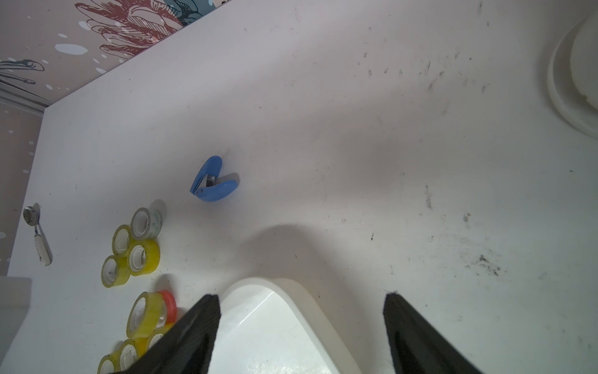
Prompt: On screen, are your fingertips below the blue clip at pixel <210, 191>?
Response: yes

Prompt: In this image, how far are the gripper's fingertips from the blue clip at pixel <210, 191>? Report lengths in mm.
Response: 220

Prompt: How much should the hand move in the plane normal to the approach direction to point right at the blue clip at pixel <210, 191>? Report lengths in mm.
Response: left 119; down 43

